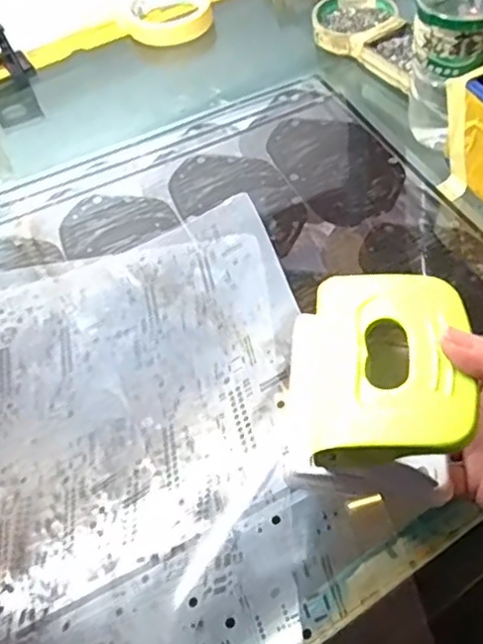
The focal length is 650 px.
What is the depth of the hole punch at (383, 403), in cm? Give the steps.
Endpoints: (386, 273), (385, 495)
Actual span ≈ 10.7 cm
Span in pixels = √((386 - 385)² + (495 - 273)²) = 222 px
Depth = focal length · actual span / span in pixels = 650 · 10.7 / 222 = 31.3 cm
